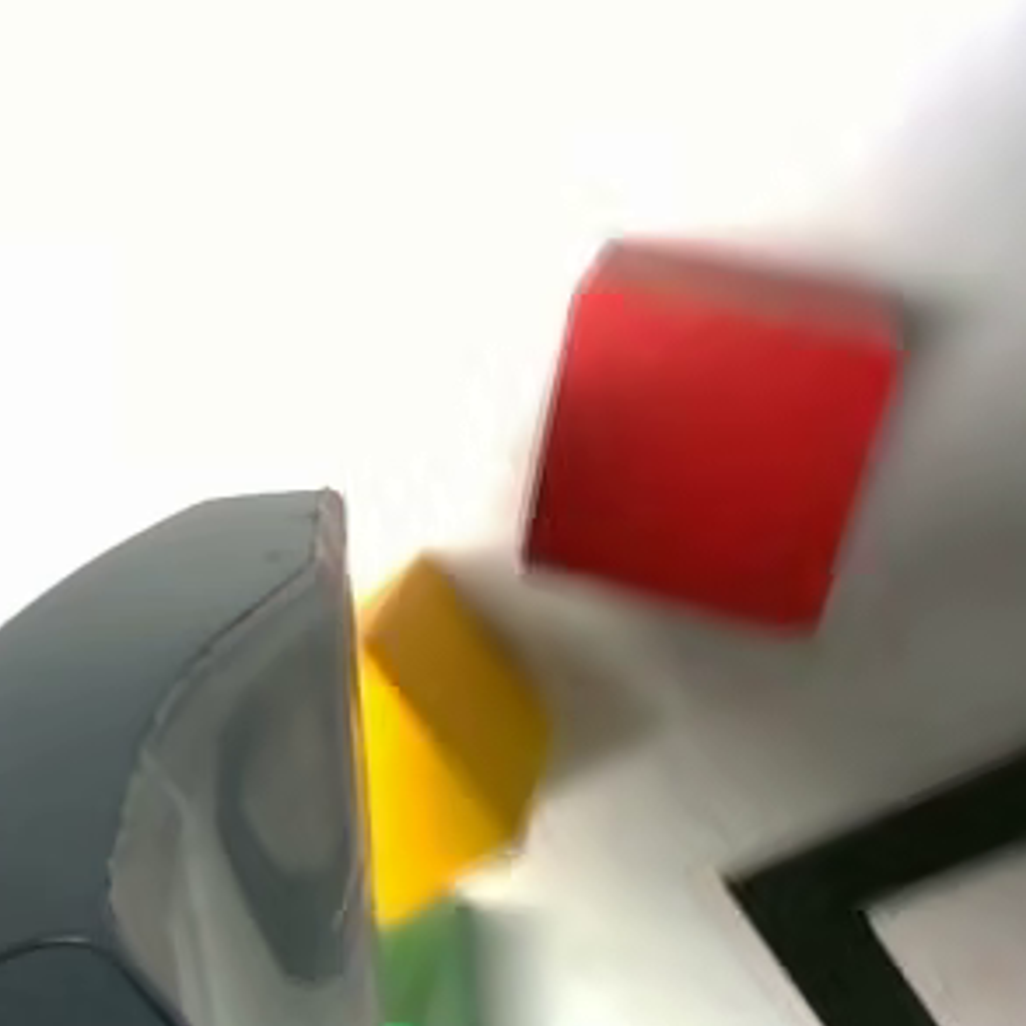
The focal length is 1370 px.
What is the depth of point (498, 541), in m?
0.226
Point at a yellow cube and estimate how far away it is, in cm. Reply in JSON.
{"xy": [456, 733], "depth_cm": 21.0}
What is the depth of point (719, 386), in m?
0.166
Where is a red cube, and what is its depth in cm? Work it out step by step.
Position in the image: (719, 386)
Opposite edges: (554, 392), (863, 470)
Span in pixels = √((863 - 554)² + (470 - 392)²) = 319 px
Real span ≈ 3.9 cm
Distance = focal length × real span / span in pixels = 1370 × 3.9 / 319 = 16.7 cm
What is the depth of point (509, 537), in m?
0.226
